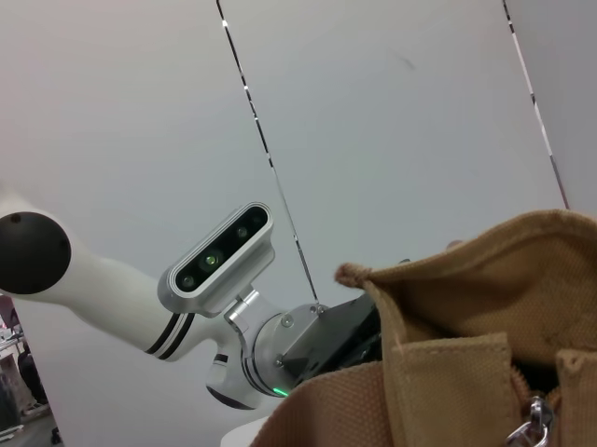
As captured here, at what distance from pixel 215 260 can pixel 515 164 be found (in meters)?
0.667

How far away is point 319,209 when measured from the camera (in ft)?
2.671

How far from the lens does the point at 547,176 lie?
0.868 m

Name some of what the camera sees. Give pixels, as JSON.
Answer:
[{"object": "bag", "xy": [448, 373]}]

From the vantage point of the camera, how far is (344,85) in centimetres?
81.5

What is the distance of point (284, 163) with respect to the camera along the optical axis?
2.637 feet

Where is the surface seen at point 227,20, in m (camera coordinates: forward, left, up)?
(0.787, 0.107, 0.284)

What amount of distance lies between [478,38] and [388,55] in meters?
0.140

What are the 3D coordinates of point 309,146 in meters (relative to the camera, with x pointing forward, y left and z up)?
(0.809, -0.006, 0.113)

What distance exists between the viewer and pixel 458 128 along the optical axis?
0.845 m

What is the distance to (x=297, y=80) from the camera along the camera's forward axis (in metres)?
0.804

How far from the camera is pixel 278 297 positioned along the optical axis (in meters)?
0.806

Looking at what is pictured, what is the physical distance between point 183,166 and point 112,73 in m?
0.153

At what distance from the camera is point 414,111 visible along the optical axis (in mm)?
833

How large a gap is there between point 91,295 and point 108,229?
1.067 feet
